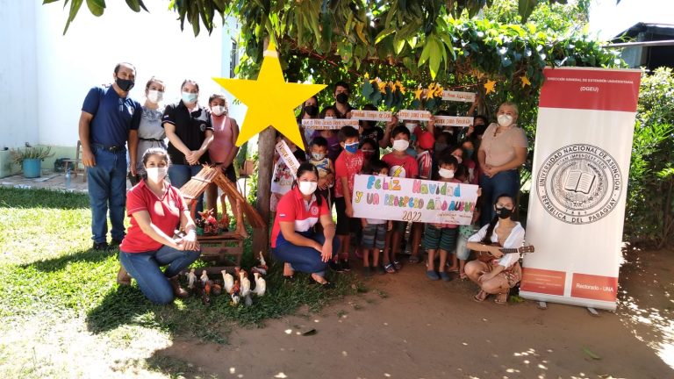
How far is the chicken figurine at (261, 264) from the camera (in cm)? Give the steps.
Endpoints: (262, 252), (253, 272)
Actual size: about 21.1 cm
Apparent size = sqrt((262 - 253)^2 + (272 - 252)^2) = 22 px
Focal length: about 520 px
Distance from the camera = focal length * actual size / apparent size = 520 * 21.1 / 22 = 498.7 cm
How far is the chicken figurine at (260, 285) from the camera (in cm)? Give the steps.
Endpoints: (258, 272), (258, 296)
Actual size: about 21.0 cm
Apparent size = 296 - 272 = 24 px
Distance from the camera = focal length * actual size / apparent size = 520 * 21.0 / 24 = 455.0 cm
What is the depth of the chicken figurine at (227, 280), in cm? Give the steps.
Endpoints: (225, 270), (229, 294)
Actual size: about 21.3 cm
Apparent size = sqrt((229 - 225)^2 + (294 - 270)^2) = 24 px
Distance from the camera = focal length * actual size / apparent size = 520 * 21.3 / 24 = 461.5 cm
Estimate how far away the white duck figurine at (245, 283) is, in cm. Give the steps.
Endpoints: (243, 269), (245, 297)
Actual size: about 23.5 cm
Apparent size = sqrt((245 - 243)^2 + (297 - 269)^2) = 28 px
Distance from the camera = focal length * actual size / apparent size = 520 * 23.5 / 28 = 436.4 cm
